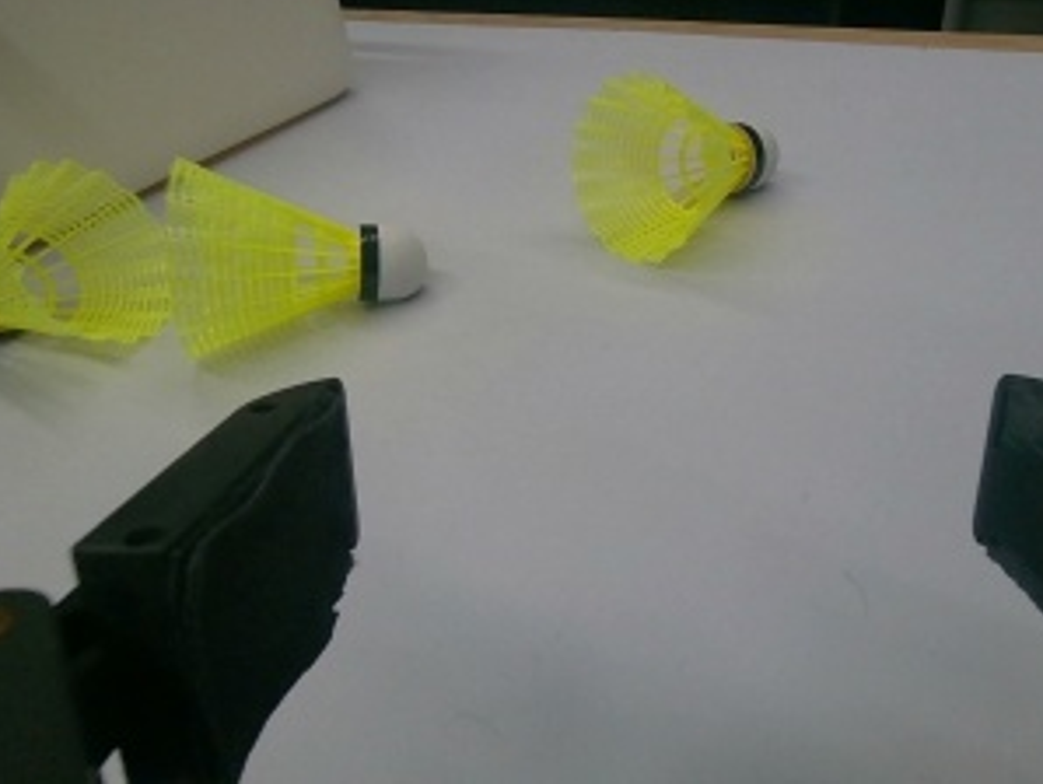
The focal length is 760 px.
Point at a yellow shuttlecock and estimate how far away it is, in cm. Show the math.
Location: (666, 162)
Edges: (619, 254), (696, 105)
Span in pixels = √((696 − 619)² + (254 − 105)²) = 168 px
True span ≈ 6.0 cm
Depth = focal length × true span ÷ span in pixels = 760 × 6.0 ÷ 168 = 27.1 cm
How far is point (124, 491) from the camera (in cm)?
21.0
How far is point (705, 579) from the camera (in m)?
0.170
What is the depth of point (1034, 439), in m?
0.088
